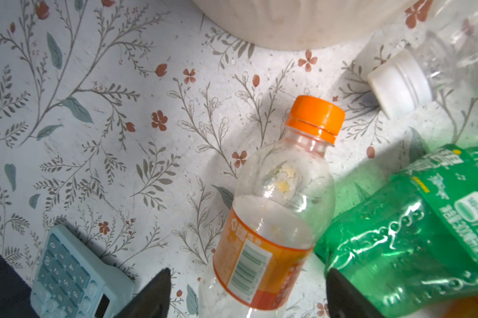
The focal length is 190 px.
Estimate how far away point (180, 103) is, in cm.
16.3
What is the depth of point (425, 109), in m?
0.127
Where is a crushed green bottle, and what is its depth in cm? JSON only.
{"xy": [425, 246], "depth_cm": 10.8}
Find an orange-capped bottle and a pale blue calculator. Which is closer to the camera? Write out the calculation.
Orange-capped bottle: at (295, 200), depth: about 11.0 cm
Pale blue calculator: at (82, 290), depth: about 19.6 cm
Comparison: 11.0 < 19.6
Closer to the camera: orange-capped bottle
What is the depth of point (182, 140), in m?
0.168
